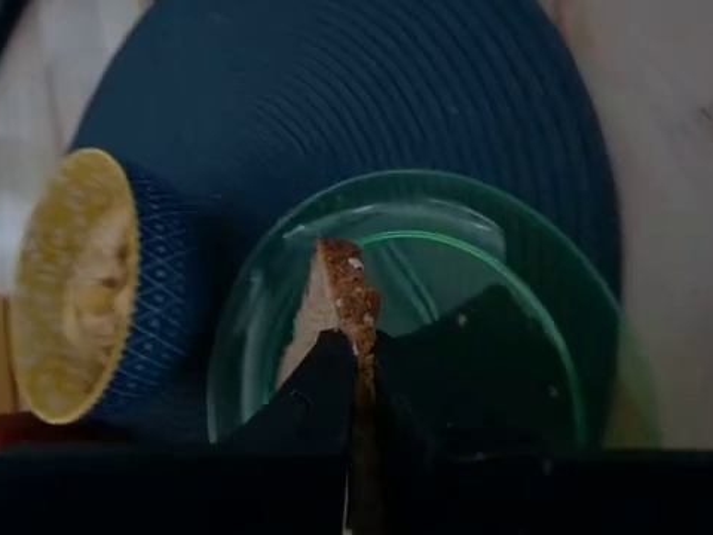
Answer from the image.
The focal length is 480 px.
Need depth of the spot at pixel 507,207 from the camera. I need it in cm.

15.2cm

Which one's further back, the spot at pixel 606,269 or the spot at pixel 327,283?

the spot at pixel 606,269

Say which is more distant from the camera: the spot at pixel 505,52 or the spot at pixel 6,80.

the spot at pixel 6,80

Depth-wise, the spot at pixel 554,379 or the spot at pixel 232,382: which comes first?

the spot at pixel 554,379

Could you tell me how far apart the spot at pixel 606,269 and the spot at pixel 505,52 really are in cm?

7.8cm

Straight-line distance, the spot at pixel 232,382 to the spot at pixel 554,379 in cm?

12.5cm

